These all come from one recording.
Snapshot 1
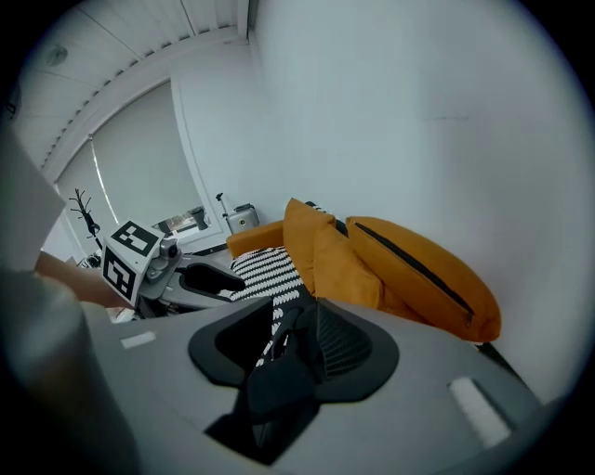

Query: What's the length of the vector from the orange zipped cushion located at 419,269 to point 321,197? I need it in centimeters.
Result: 69.7cm.
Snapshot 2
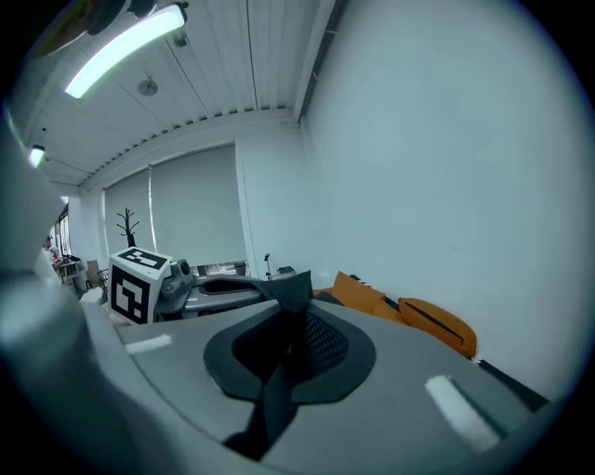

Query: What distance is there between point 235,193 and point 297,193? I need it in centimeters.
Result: 96.4cm.
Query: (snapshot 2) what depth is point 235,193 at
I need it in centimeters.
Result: 206.3cm.
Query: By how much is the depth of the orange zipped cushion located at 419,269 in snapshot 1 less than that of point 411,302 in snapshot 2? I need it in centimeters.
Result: 27.4cm.
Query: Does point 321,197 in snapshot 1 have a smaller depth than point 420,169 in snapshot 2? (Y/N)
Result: N.
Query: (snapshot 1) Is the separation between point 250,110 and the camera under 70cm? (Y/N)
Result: N.
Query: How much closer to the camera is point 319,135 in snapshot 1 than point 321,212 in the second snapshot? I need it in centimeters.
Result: 118.9cm.
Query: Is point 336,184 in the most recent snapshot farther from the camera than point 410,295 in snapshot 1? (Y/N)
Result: Y.
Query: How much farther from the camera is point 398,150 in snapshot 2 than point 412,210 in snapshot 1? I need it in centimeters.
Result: 26.7cm.
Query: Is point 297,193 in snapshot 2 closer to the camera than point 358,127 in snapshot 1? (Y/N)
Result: N.
